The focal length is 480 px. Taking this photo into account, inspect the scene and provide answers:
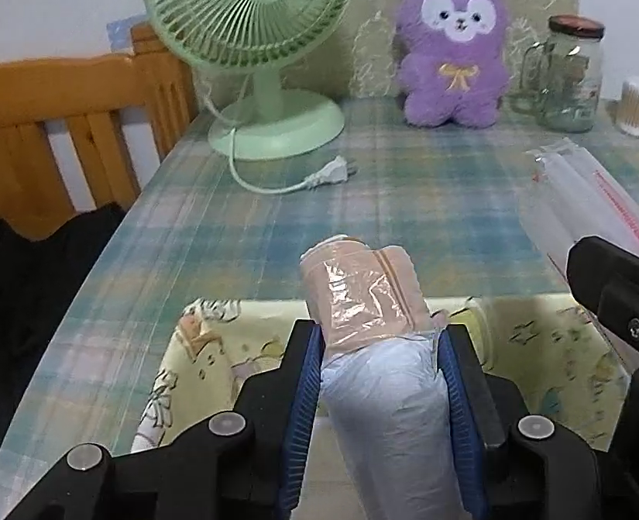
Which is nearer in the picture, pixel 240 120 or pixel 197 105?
pixel 240 120

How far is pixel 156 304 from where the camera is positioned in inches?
14.46

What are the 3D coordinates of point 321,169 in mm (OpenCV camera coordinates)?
(1, -97, 507)

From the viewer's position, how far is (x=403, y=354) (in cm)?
11.4

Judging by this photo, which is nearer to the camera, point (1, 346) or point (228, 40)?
point (228, 40)

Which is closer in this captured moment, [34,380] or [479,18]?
[34,380]

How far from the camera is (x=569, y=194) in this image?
0.12 m

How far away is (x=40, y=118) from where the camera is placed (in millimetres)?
682

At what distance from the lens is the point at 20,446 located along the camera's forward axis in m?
0.27

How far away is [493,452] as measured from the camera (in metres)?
0.07

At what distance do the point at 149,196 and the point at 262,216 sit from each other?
145 millimetres

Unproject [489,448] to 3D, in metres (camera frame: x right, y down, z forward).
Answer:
(0.028, 0.033, 0.073)

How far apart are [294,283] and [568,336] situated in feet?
0.72

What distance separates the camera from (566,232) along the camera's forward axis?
0.13m

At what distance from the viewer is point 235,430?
0.265 feet

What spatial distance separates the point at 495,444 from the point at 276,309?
0.15 metres

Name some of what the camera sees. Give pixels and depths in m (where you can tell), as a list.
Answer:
- soft roll (393, 414): 0.106 m
- yellow patterned fabric box (208, 344): 0.223 m
- bed headboard (13, 119): 0.684 m
- cotton-swab tub (638, 107): 0.491 m
- glass jar (571, 74)
- green fan (255, 2): 0.380 m

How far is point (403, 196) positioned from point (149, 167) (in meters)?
0.48
